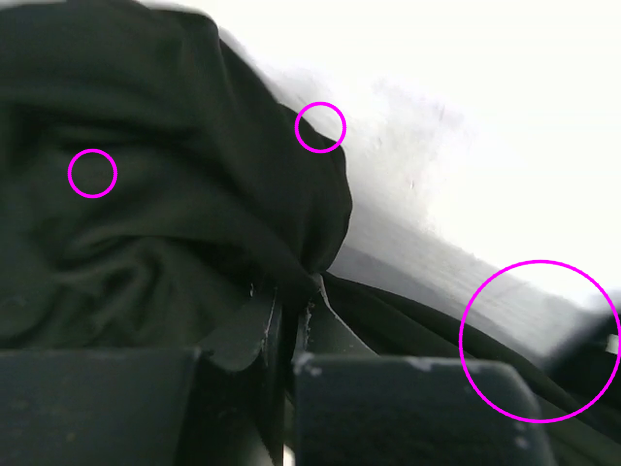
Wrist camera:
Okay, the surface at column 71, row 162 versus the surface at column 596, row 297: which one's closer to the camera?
surface at column 71, row 162
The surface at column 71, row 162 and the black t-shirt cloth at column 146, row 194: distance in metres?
0.038
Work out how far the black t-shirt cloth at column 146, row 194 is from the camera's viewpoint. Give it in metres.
0.172
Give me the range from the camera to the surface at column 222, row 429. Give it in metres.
0.047
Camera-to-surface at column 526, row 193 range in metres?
0.190
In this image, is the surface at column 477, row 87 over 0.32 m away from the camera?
no
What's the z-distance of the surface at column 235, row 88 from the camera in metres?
0.163
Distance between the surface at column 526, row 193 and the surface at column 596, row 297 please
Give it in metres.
0.080
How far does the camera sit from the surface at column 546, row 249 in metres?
0.201
